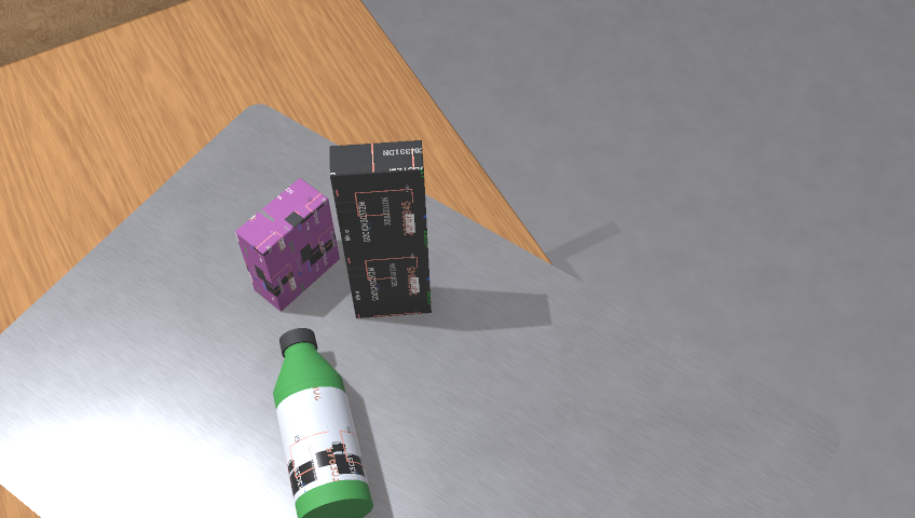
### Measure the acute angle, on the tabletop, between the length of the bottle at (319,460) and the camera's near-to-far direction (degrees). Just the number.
16

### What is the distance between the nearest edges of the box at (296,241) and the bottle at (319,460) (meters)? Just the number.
0.046

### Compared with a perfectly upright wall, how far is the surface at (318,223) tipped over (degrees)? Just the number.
0

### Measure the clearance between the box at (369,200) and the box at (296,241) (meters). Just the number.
0.035

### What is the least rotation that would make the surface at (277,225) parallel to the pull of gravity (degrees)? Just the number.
90

